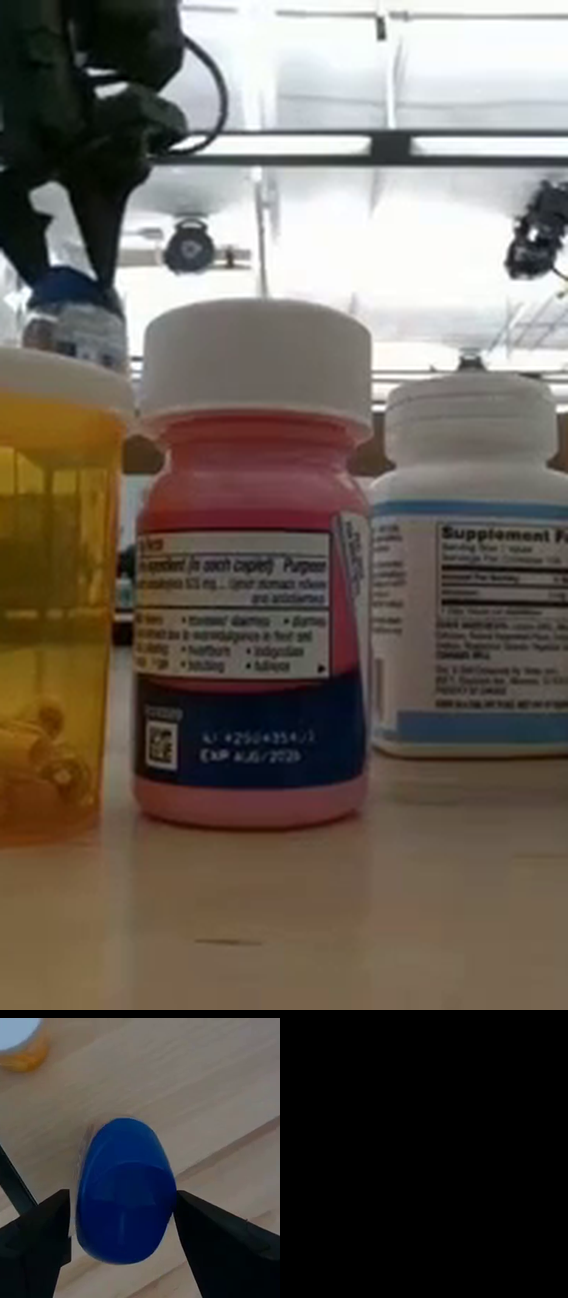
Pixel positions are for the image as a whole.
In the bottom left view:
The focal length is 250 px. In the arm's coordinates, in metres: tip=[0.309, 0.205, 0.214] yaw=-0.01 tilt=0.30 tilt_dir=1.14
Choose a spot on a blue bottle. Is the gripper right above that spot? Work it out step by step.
Blue bottle: pixel (125, 1189)
Spot straight below the gripper: (127, 1204)
Error right in the picture ≈ -0.003 m
Error up in the picture ≈ 0.009 m
Picture right, in the arm's axes = (cos(yaw), sin(yaw)) = (cos(-0.01), sin(-0.01)) = (1.000, -0.010)
Picture up, in the arm's axes = (-sin(yaw), cos(yaw)) = (0.010, 1.000)
Move = error right × picture right + error up × picture up = -0.003 × (1.000, -0.010) + 0.009 × (0.010, 1.000) = (-0.003, 0.009) m
New position = tip + move = (0.309, 0.205) + (-0.003, 0.009) = (0.306, 0.214) m
Length of the move = √((-0.003)² + 0.009²) = 0.009 m
Lined up (within 0.02 m)? 0.009 < 0.02, so yes
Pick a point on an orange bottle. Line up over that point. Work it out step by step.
Orange bottle: pixel (12, 1040)
Spot straight below the gripper: (127, 1204)
Error right in the picture ≈ -0.047 m
Error up in the picture ≈ 0.069 m
Picture right, in the arm's axes = (cos(yaw), sin(yaw)) = (cos(-0.01), sin(-0.01)) = (1.000, -0.010)
Picture up, in the arm's axes = (-sin(yaw), cos(yaw)) = (0.010, 1.000)
Move = error right × picture right + error up × picture up = -0.047 × (1.000, -0.010) + 0.069 × (0.010, 1.000) = (-0.046, 0.069) m
New position = tip + move = (0.309, 0.205) + (-0.046, 0.069) = (0.263, 0.274) m
Length of the move = √((-0.046)² + 0.069²) = 0.083 m
Lined up before the move (within 0.02 m)? 0.083 ≥ 0.02, so no
